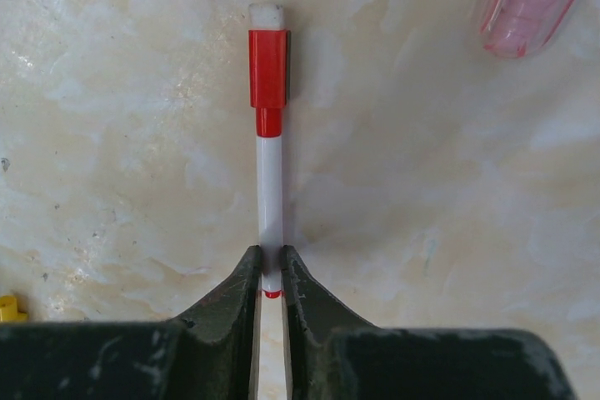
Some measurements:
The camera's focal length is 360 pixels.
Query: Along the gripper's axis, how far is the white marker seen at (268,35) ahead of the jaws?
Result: around 30 millimeters
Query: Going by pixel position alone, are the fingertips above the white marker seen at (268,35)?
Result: no
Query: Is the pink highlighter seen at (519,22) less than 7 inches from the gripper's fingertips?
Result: yes
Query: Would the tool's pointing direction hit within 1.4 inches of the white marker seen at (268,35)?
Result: no
